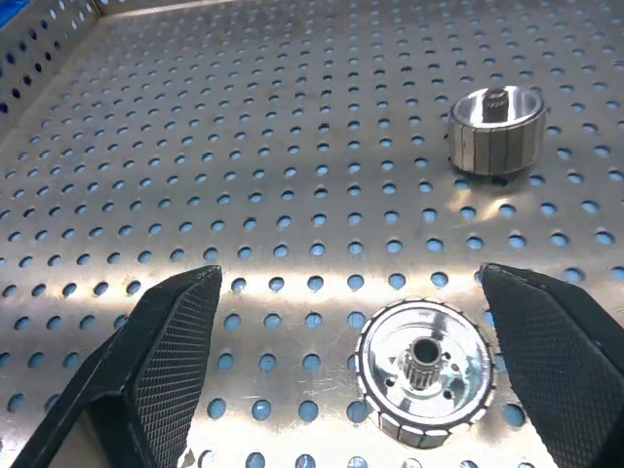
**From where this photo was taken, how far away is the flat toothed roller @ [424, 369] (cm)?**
Maybe 10 cm.

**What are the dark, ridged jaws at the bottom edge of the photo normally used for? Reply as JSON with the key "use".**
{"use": "gripping and picking up objects"}

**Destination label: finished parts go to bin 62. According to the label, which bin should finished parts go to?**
Bin 62

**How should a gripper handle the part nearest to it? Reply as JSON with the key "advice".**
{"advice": "Grip it by opposite sides of its outer rim, firmly but gently, and avoid pressing on the central shaft."}

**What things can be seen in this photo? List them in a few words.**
two round metal parts, perforated metal surface, black gripper fingers

